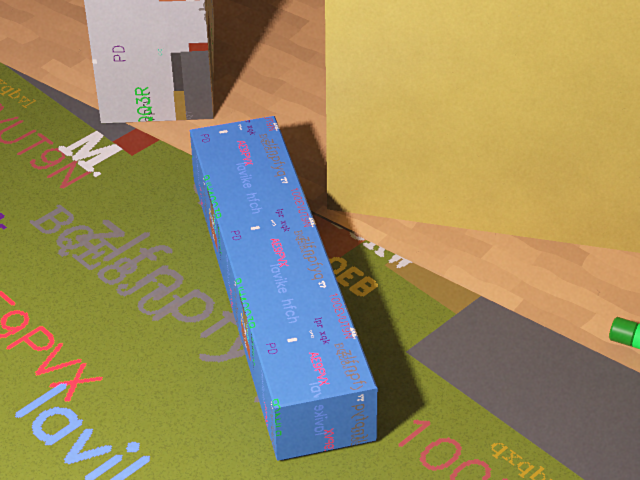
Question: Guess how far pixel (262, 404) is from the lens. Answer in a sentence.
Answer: Pixel (262, 404) lies at roughly 656 mm from the camera.

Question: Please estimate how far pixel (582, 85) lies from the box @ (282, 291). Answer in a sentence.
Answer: Measured in 3D, the distance from pixel (582, 85) to the box @ (282, 291) is 162 mm.

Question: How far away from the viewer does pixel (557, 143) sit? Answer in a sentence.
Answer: The camera sees pixel (557, 143) at a depth of 701 mm.

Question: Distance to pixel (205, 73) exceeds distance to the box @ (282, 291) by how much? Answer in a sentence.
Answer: Depth-wise, pixel (205, 73) exceeds the box @ (282, 291) by 126 mm.

